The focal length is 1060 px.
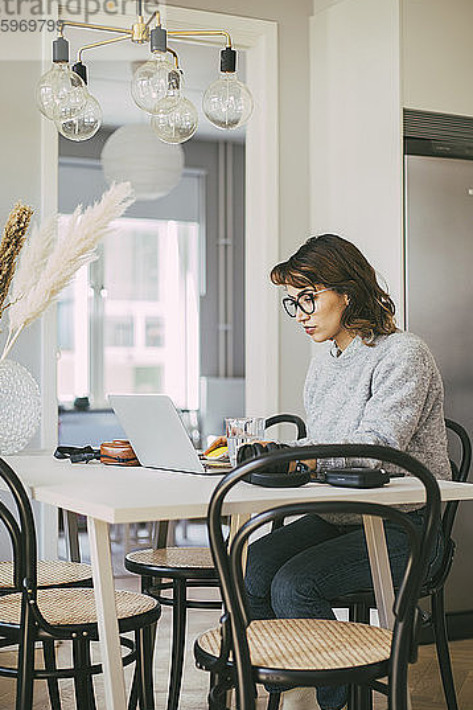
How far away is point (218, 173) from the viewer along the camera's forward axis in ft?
26.1

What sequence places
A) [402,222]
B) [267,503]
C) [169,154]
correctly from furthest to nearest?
[169,154] > [402,222] > [267,503]

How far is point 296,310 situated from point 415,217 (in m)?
1.32

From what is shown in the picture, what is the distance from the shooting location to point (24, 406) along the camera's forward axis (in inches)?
106

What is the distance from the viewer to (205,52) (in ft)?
19.0

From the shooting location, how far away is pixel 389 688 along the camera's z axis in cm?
177

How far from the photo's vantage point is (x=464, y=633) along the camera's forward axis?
12.7ft

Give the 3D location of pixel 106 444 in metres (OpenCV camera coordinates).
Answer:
(-0.32, 0.22, 2.63)

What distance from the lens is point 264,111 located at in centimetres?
426

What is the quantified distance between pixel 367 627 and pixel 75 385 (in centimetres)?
575

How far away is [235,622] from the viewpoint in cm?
172

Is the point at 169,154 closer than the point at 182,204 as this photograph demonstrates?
Yes

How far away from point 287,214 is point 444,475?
2031 millimetres

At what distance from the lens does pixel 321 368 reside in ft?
9.37

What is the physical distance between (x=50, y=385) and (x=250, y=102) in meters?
1.63

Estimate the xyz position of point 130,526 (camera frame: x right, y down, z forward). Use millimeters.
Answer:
(-612, 988, 6087)

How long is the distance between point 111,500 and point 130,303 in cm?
602

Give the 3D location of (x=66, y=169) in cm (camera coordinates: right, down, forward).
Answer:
(-119, -130, 746)

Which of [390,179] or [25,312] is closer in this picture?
[25,312]

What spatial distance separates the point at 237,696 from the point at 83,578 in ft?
2.92

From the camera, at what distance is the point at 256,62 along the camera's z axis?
4295 millimetres

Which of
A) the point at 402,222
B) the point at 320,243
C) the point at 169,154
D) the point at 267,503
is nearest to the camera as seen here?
the point at 267,503

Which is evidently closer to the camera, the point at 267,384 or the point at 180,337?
the point at 267,384
